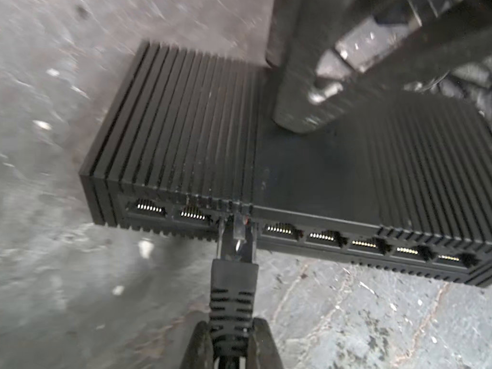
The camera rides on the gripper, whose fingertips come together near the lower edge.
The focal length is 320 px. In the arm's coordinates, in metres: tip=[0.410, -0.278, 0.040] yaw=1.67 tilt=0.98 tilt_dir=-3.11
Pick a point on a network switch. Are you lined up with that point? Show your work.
Network switch: pixel (320, 172)
Where the gripper would land if it went straight down: (221, 347)
Offset right in the picture ≈ 0.029 m
Offset up in the picture ≈ 0.047 m
Picture right, in the arm's axes = (cos(yaw), sin(yaw)) = (cos(1.67), sin(1.67)) = (-0.099, 0.995)
Picture up, in the arm's axes = (-sin(yaw), cos(yaw)) = (-0.995, -0.099)
Move = offset right · picture right + offset up · picture up = 0.029 · (-0.099, 0.995) + 0.047 · (-0.995, -0.099) = (-0.050, 0.024) m
Goal = tip + move = (0.410, -0.278) + (-0.050, 0.024) = (0.360, -0.254) m
Distance to move = √((-0.050)² + 0.024²) = 0.055 m
Lined up (within 0.02 m)? 0.055 ≥ 0.02, so no
